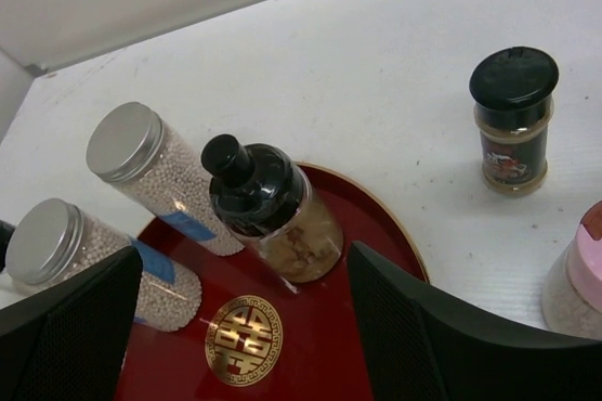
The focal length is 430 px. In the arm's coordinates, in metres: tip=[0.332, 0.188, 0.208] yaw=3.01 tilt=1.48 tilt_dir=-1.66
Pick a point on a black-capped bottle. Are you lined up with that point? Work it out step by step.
Black-capped bottle: pixel (263, 196)
Going straight down, the gripper lands at: (383, 363)
Offset right in the image ≈ -0.028 m
Offset up in the image ≈ 0.075 m
Image right, in the arm's axes = (cos(yaw), sin(yaw)) = (cos(3.01), sin(3.01)) = (-0.991, 0.131)
Image up, in the arm's axes = (-sin(yaw), cos(yaw)) = (-0.131, -0.991)
Move = offset right * image right + offset up * image up = -0.028 * (-0.991, 0.131) + 0.075 * (-0.131, -0.991) = (0.018, -0.078) m
New position = tip + move = (0.332, 0.188) + (0.018, -0.078) = (0.350, 0.110) m
Length of the move = sqrt(0.018^2 + (-0.078)^2) = 0.080 m
Lined up (within 0.02 m)? 0.080 >= 0.02, so no
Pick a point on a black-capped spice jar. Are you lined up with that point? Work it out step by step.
Black-capped spice jar: pixel (513, 80)
Going straight down, the gripper lands at: (383, 363)
Offset right in the image ≈ 0.117 m
Offset up in the image ≈ 0.106 m
Image right, in the arm's axes = (cos(yaw), sin(yaw)) = (cos(3.01), sin(3.01)) = (-0.991, 0.131)
Image up, in the arm's axes = (-sin(yaw), cos(yaw)) = (-0.131, -0.991)
Move = offset right * image right + offset up * image up = 0.117 * (-0.991, 0.131) + 0.106 * (-0.131, -0.991) = (-0.130, -0.090) m
New position = tip + move = (0.332, 0.188) + (-0.130, -0.090) = (0.202, 0.098) m
Length of the move = sqrt((-0.130)^2 + (-0.090)^2) = 0.158 m
Lined up (within 0.02 m)? 0.158 >= 0.02, so no
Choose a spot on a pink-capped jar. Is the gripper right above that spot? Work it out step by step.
Pink-capped jar: pixel (572, 294)
Going straight down, the gripper lands at: (383, 363)
Offset right in the image ≈ 0.107 m
Offset up in the image ≈ 0.004 m
Image right, in the arm's axes = (cos(yaw), sin(yaw)) = (cos(3.01), sin(3.01)) = (-0.991, 0.131)
Image up, in the arm's axes = (-sin(yaw), cos(yaw)) = (-0.131, -0.991)
Move = offset right * image right + offset up * image up = 0.107 * (-0.991, 0.131) + 0.004 * (-0.131, -0.991) = (-0.107, 0.010) m
New position = tip + move = (0.332, 0.188) + (-0.107, 0.010) = (0.225, 0.198) m
Length of the move = sqrt((-0.107)^2 + 0.010^2) = 0.107 m
Lined up (within 0.02 m)? 0.107 >= 0.02, so no
